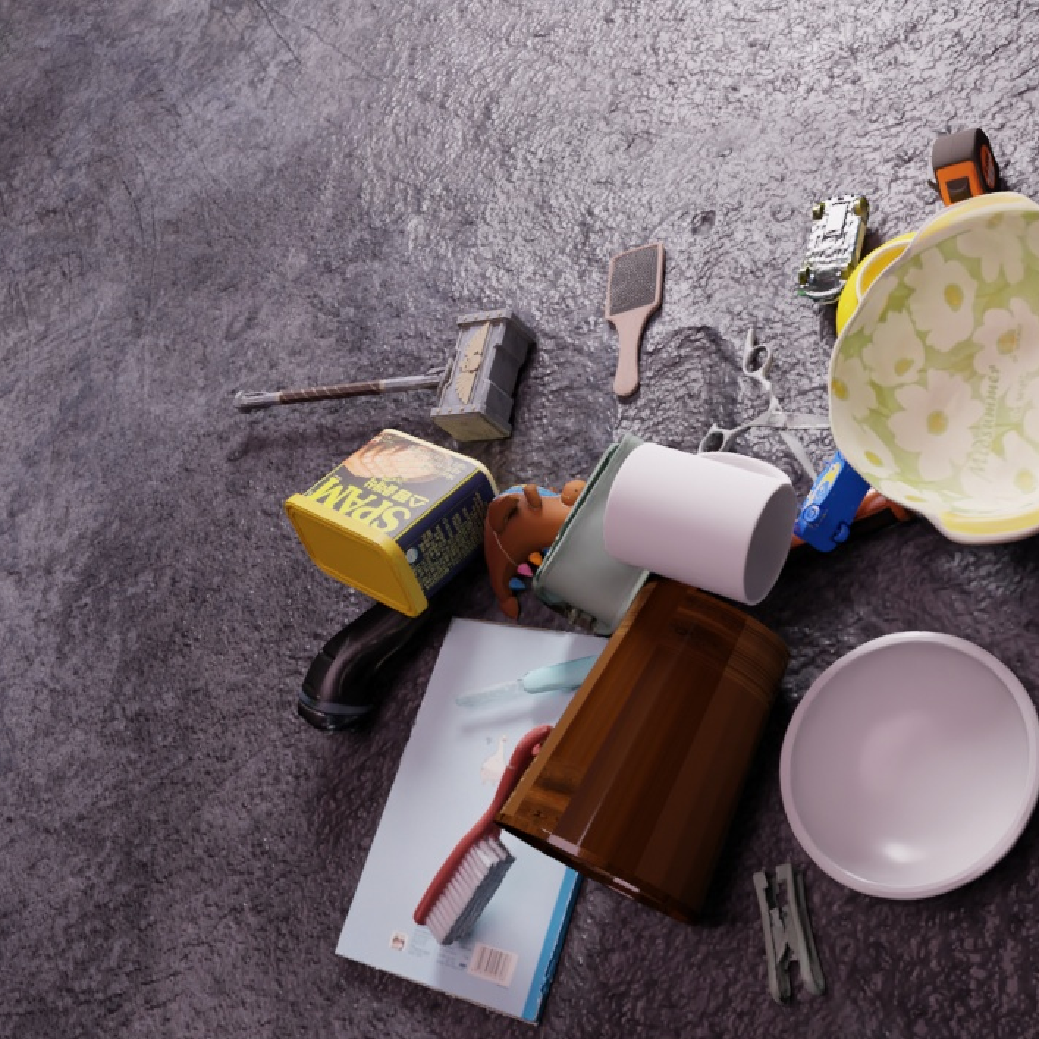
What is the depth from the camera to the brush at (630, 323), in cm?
103.5
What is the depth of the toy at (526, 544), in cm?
97.1
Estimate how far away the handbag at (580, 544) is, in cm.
89.5
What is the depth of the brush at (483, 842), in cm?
84.3
